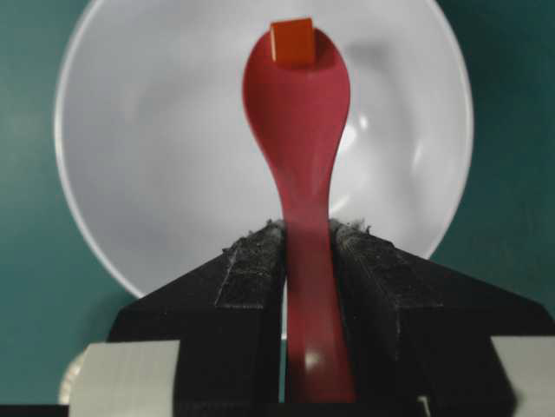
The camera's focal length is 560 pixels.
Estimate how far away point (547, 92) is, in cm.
25.1
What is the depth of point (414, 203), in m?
0.217
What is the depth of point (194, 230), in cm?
25.2
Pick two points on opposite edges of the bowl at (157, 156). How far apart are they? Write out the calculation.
Physical span ≈ 15.2 cm
Edges: (55, 148), (472, 148)
Apparent span = 472 - 55 = 417 px
